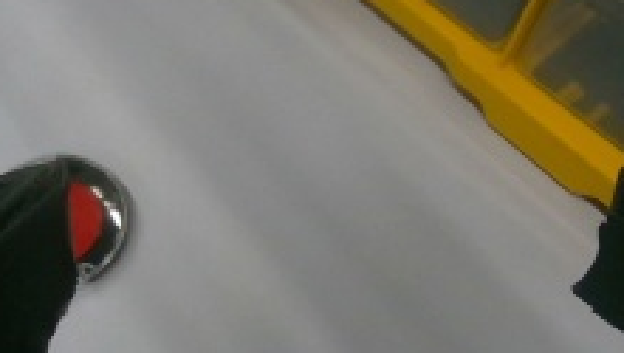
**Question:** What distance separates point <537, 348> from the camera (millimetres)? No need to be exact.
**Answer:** 238 mm

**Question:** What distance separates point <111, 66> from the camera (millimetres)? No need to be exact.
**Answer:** 292 mm

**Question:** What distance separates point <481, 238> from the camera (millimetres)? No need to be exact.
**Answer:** 261 mm

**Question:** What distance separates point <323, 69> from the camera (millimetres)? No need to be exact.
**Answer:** 302 mm

